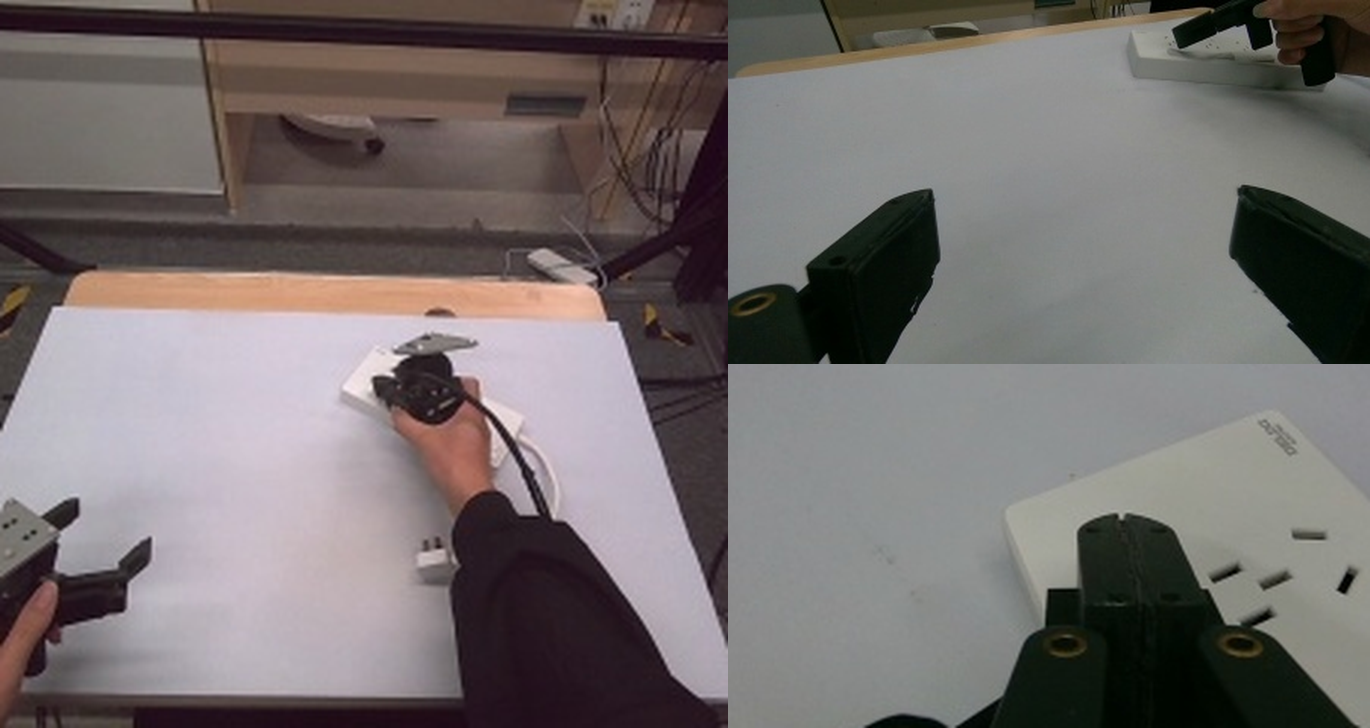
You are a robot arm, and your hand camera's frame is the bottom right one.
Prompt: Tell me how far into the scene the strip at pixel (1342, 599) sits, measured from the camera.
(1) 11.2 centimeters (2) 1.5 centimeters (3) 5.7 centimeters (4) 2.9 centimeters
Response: 1

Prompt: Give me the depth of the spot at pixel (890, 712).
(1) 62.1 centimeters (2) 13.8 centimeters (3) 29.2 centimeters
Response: 2

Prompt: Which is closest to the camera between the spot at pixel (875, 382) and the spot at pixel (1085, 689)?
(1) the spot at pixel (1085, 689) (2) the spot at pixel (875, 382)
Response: 1

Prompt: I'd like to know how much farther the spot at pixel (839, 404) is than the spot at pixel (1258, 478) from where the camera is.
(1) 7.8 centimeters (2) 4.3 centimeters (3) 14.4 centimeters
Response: 1

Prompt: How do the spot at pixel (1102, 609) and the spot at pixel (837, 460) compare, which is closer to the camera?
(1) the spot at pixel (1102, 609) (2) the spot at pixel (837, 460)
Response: 1

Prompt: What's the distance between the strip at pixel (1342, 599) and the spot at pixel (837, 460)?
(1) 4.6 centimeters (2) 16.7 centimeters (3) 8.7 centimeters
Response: 2

